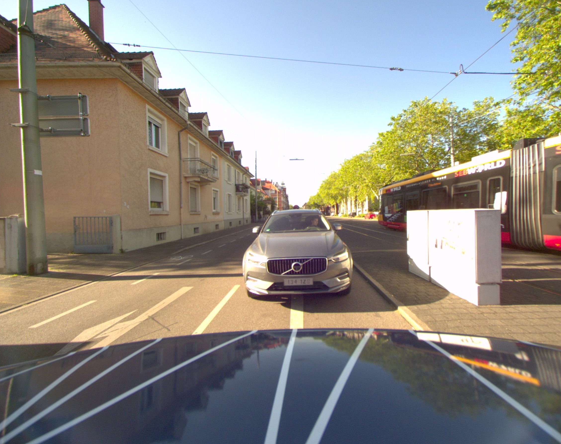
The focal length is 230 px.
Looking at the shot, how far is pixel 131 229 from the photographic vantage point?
409 inches

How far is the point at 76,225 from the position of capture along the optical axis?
32.4 ft

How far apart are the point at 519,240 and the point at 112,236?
46.7ft

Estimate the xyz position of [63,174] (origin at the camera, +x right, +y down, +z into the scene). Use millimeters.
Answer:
(-8771, -1954, 9798)

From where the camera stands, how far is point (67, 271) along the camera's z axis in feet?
24.2

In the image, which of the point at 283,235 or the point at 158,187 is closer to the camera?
the point at 283,235

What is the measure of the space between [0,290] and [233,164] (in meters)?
21.6

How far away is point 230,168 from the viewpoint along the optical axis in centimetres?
2532

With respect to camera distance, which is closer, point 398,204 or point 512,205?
point 512,205

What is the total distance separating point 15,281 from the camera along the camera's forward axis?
6.25 m

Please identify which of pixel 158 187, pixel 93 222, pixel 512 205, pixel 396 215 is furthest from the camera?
pixel 396 215

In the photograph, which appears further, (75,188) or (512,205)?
(75,188)

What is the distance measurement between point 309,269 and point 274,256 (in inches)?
24.8

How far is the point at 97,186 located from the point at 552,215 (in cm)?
1531

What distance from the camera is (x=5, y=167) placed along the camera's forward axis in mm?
9985

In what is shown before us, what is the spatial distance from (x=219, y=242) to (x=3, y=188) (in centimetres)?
911

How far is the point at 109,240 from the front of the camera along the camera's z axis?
31.0ft

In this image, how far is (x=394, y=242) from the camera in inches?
417

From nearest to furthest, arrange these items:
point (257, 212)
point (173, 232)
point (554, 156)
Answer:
1. point (554, 156)
2. point (173, 232)
3. point (257, 212)

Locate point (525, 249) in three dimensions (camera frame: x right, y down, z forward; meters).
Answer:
(7.25, 0.80, 6.18)

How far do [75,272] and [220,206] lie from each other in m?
14.8

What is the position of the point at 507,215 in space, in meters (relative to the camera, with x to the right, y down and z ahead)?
(7.21, -0.20, 6.67)

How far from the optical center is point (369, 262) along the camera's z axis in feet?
22.5
